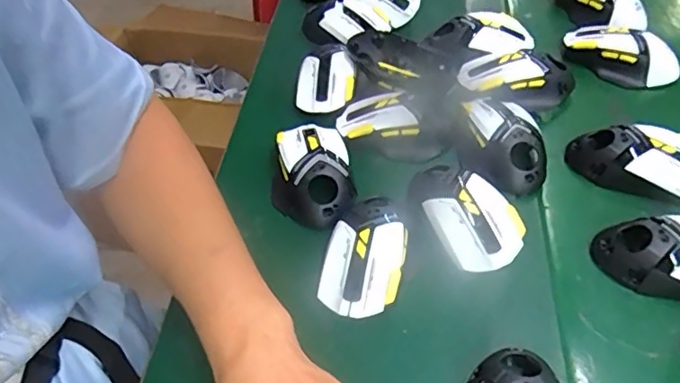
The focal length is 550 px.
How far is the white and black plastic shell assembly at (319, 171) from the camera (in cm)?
50.1
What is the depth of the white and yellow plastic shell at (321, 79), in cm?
58.3
